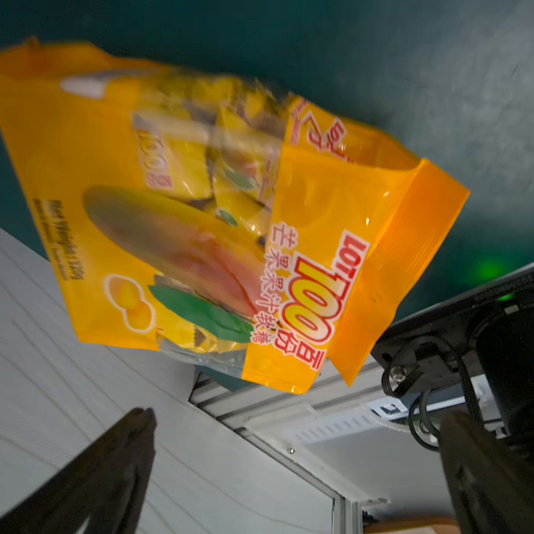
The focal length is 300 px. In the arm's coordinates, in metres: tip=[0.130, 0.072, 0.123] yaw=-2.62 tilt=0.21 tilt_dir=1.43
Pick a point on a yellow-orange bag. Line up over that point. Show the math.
Yellow-orange bag: pixel (241, 223)
Going straight down, the gripper lands at: (314, 297)
Offset right in the picture ≈ -0.032 m
Offset up in the picture ≈ 0.035 m
Picture right, in the arm's axes = (cos(yaw), sin(yaw)) = (cos(-2.62), sin(-2.62)) = (-0.867, -0.498)
Picture up, in the arm's axes = (-sin(yaw), cos(yaw)) = (0.498, -0.867)
Move = offset right * picture right + offset up * picture up = -0.032 * (-0.867, -0.498) + 0.035 * (0.498, -0.867) = (0.045, -0.014) m
Target = tip + move = (0.130, 0.072) + (0.045, -0.014) = (0.175, 0.058) m
Length of the move = sqrt(0.045^2 + (-0.014)^2) = 0.047 m
Lined up before the move (within 0.02 m)? 0.047 >= 0.02, so no
